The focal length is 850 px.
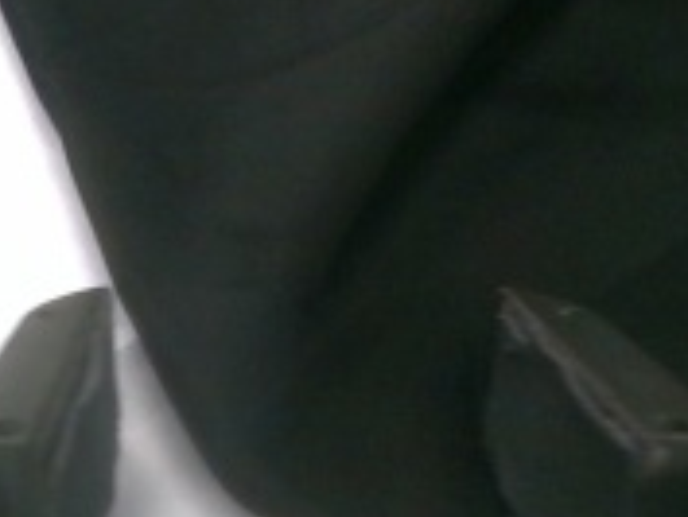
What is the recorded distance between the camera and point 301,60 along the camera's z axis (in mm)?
121

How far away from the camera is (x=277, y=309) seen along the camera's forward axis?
100mm

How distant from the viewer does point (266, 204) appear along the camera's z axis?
0.10 meters

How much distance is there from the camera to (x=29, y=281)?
10.3 centimetres

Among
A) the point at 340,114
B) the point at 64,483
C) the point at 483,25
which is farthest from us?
the point at 483,25

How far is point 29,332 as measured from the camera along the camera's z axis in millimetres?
82

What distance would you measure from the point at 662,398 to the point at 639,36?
0.296 feet

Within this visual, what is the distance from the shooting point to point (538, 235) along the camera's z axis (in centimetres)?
12.9

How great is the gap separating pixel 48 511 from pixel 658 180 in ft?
0.36

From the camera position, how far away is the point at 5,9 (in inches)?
4.55

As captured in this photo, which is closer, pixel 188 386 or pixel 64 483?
pixel 64 483

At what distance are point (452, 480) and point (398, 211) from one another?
3.9cm

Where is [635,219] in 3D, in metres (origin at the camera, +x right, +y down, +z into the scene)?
(0.043, -0.006, 0.134)

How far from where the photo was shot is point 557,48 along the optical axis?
5.75 inches

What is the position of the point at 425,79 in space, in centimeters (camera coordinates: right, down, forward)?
(1.1, -2.6, 12.6)

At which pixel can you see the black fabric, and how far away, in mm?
(483,71), 139 mm

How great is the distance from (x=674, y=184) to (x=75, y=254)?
9.3cm

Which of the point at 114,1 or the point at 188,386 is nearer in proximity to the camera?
the point at 188,386
